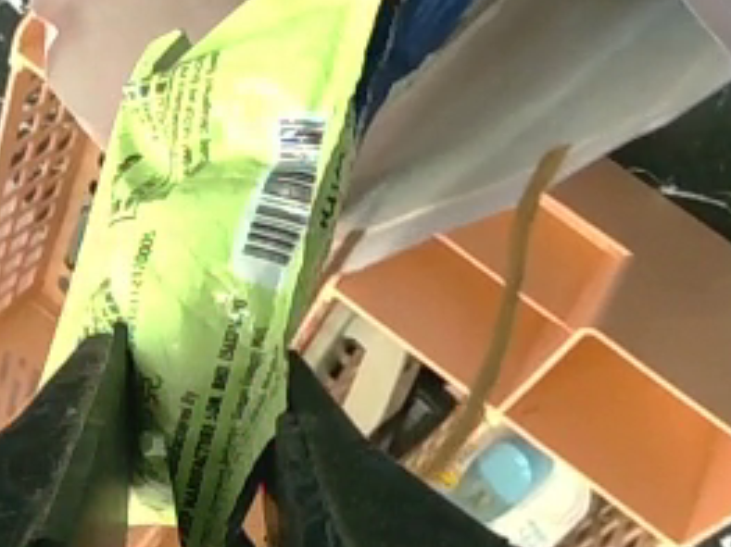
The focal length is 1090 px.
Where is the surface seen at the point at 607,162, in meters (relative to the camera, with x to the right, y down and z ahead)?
(0.093, -0.044, 0.444)

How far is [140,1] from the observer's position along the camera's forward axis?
272 mm

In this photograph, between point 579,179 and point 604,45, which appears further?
point 579,179

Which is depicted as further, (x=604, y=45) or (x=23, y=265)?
(x=23, y=265)

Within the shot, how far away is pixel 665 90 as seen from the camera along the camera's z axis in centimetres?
20.4

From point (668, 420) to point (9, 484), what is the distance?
398 mm

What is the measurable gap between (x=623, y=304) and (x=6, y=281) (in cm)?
36.6

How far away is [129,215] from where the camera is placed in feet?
0.484

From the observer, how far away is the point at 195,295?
0.138 meters

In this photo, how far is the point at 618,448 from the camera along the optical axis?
438 millimetres

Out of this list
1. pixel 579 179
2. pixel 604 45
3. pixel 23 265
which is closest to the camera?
pixel 604 45

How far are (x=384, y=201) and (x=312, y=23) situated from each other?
11.5cm

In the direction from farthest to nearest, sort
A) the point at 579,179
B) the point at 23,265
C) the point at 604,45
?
the point at 23,265 > the point at 579,179 > the point at 604,45

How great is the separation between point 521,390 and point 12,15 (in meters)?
0.329

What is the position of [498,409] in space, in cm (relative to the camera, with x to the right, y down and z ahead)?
(4.9, 5.1, 42.4)

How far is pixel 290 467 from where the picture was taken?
115 millimetres

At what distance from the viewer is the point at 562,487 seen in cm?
50.7

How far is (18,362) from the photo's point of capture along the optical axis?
637 millimetres

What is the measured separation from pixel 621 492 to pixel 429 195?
0.229 meters

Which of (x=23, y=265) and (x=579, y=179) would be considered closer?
(x=579, y=179)

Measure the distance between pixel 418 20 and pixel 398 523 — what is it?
16.5cm

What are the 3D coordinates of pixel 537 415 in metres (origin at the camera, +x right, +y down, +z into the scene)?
(0.064, 0.054, 0.431)

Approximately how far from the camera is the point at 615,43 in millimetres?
249
